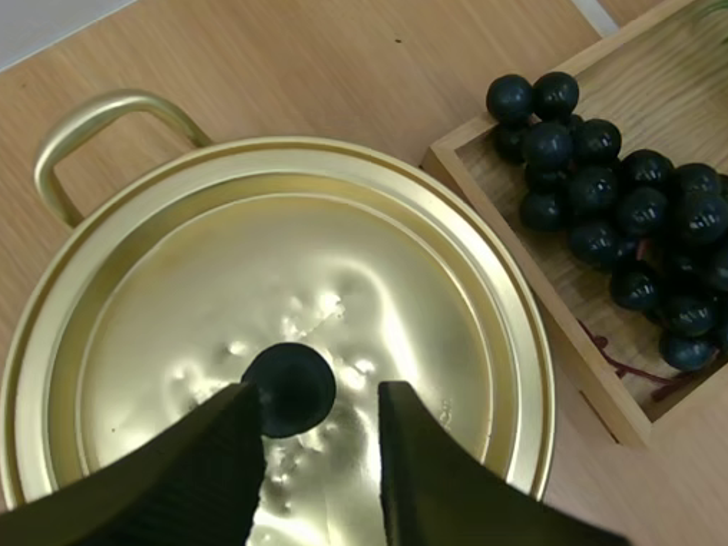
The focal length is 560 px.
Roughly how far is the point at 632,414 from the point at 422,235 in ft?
0.408

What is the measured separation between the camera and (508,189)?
0.858 ft

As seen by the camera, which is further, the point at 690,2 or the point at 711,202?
the point at 690,2

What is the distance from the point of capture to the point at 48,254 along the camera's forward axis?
25.2cm

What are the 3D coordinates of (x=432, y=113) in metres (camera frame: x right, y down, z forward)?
(0.034, -0.079, 0.276)

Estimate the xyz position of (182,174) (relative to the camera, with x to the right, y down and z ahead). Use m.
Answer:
(-0.059, -0.032, 0.183)

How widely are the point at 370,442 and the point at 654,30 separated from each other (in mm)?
250

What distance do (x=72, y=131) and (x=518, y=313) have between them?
0.495 feet

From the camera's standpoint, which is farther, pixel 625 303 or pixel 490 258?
pixel 625 303

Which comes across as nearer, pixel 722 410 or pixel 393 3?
pixel 722 410

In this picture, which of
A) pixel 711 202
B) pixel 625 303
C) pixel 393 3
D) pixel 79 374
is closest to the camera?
pixel 79 374

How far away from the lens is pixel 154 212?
181 mm

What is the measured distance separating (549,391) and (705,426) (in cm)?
13.0

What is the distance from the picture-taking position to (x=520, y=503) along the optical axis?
6.7 cm

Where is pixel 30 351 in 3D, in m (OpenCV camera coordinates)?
(-0.101, 0.024, 0.171)

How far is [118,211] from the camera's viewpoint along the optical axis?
180mm

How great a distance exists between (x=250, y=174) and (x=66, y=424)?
3.83 inches

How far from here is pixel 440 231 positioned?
0.190 m

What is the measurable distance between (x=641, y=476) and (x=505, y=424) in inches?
4.54

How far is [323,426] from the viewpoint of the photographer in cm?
17.3

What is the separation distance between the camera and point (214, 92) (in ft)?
0.890

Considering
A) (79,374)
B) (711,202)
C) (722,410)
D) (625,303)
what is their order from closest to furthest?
1. (79,374)
2. (711,202)
3. (625,303)
4. (722,410)

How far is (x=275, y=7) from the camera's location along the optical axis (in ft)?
0.923
